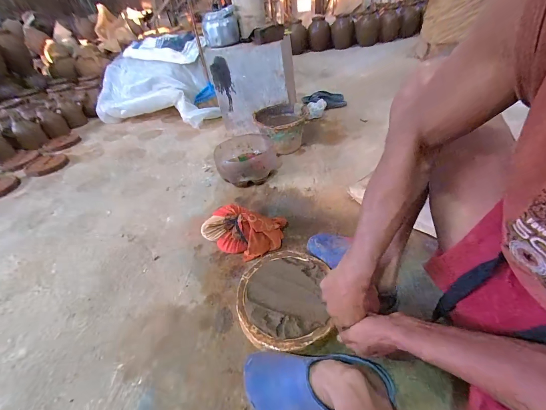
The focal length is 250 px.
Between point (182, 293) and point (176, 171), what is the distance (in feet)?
2.125

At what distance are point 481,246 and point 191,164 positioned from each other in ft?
3.660

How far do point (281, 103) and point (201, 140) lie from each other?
0.484 metres

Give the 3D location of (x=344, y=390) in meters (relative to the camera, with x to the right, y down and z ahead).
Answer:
(0.102, 0.266, 0.364)

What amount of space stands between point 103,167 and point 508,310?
1521 millimetres

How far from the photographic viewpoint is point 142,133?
1574 millimetres

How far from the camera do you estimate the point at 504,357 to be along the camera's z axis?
275 millimetres

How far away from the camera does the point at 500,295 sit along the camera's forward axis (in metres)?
0.349

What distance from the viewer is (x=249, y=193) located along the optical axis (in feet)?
3.180

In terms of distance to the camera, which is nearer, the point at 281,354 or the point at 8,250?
the point at 281,354

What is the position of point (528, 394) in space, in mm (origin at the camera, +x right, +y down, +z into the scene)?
(247, 184, 245)

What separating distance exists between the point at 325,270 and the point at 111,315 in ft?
1.804

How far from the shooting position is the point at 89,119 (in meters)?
1.853

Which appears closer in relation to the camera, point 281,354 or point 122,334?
point 281,354

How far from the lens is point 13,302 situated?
28.43 inches

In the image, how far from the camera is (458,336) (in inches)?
12.61

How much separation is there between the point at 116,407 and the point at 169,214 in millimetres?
569

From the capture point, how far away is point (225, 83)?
3.870 ft

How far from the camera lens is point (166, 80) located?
158.0cm

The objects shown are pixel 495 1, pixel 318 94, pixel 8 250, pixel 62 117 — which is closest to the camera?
pixel 495 1

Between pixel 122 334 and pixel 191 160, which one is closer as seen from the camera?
pixel 122 334

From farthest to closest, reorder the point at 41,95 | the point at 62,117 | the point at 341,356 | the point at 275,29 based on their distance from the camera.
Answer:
the point at 41,95, the point at 62,117, the point at 275,29, the point at 341,356

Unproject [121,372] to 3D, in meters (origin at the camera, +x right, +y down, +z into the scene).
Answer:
(-0.319, 0.355, 0.534)
